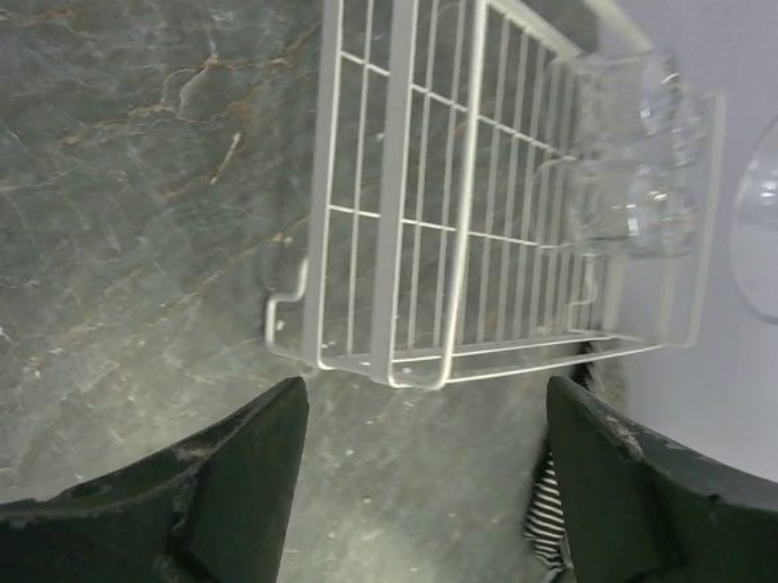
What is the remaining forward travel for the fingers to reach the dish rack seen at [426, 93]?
0.304 m
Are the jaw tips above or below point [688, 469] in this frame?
Above
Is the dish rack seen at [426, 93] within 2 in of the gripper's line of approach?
No
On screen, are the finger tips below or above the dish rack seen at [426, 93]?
Below
